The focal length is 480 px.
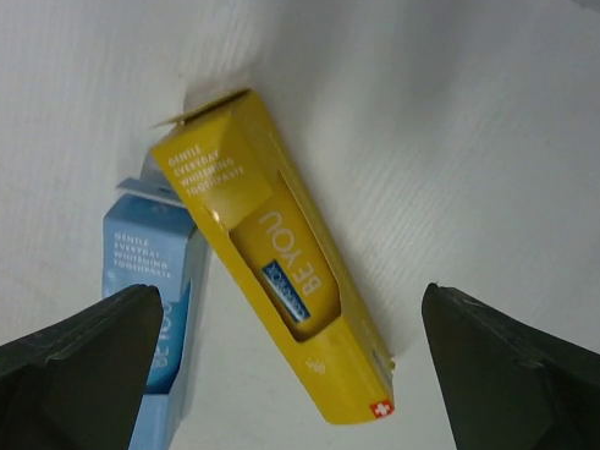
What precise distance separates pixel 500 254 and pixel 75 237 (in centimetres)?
20.5

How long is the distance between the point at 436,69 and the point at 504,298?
11.4 cm

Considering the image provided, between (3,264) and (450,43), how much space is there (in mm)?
244

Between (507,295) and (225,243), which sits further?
(507,295)

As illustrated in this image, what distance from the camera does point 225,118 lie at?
0.553 feet

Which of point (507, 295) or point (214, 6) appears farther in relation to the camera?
point (507, 295)

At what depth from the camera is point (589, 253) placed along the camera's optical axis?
213 millimetres

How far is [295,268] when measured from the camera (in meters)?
0.20

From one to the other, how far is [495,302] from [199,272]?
14.3 cm

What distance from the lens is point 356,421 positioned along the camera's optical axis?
22.8cm

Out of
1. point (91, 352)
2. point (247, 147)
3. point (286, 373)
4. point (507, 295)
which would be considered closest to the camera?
point (91, 352)

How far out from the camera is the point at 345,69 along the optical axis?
0.616 ft

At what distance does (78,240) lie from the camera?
240 millimetres

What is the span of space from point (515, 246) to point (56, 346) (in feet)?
0.62

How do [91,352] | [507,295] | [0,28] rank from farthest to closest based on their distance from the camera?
[507,295] → [0,28] → [91,352]

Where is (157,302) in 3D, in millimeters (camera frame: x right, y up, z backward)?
(-46, -25, -154)

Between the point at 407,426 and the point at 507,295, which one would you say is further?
the point at 407,426

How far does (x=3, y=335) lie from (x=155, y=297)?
18.6cm

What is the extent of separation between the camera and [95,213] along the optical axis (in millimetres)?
231

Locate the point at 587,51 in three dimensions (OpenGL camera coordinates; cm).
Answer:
(10.6, 6.4, -17.7)

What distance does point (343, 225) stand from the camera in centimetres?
22.0

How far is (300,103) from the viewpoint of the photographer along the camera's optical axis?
0.643 feet

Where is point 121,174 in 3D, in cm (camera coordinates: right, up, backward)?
(-8.2, 2.3, -22.0)
